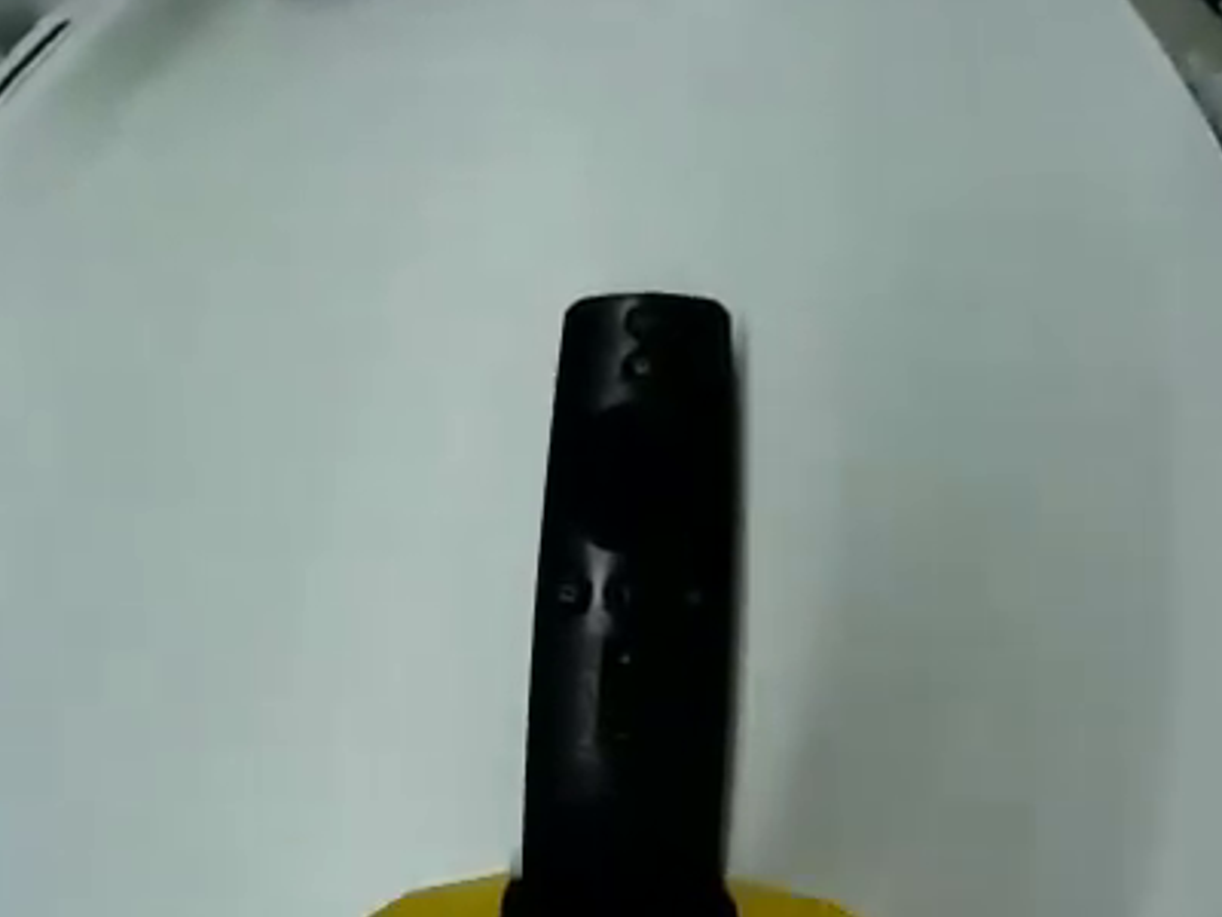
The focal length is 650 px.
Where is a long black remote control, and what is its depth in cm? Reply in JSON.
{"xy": [627, 646], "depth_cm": 11.4}
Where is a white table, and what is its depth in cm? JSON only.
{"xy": [169, 447], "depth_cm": 15.3}
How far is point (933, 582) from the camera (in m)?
0.139
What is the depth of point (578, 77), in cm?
17.5
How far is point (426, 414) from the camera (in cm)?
15.1
